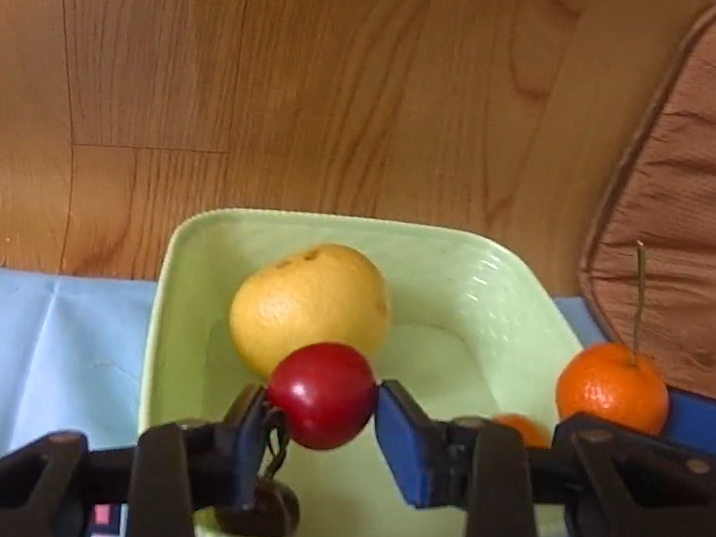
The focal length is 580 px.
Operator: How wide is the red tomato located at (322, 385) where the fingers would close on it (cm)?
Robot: 2.5 centimetres wide.
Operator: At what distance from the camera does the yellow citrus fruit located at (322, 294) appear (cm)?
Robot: About 22.0 centimetres.
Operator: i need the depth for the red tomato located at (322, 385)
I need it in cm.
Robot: Depth: 14.2 centimetres.
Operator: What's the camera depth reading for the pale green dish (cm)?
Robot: Roughly 29.4 centimetres.
